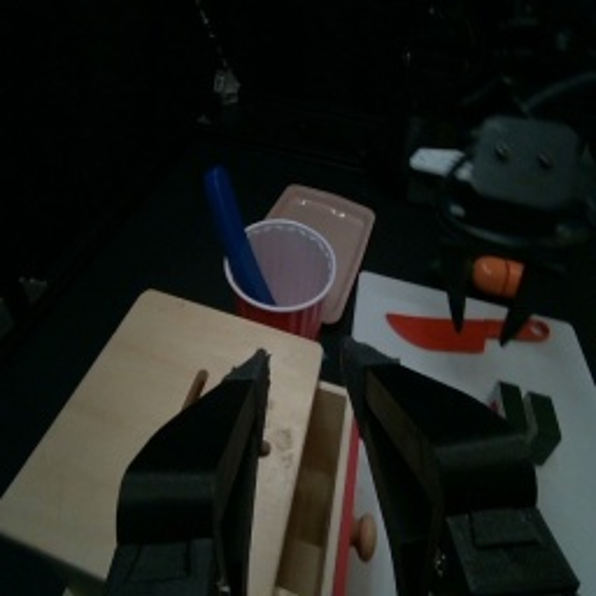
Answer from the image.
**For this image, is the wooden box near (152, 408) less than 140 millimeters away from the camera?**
No.

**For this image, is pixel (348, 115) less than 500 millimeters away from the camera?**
No.

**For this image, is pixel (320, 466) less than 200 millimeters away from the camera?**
No.

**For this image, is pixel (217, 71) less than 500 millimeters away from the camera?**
No.

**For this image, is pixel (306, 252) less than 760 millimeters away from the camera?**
Yes.

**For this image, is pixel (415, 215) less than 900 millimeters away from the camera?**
Yes.

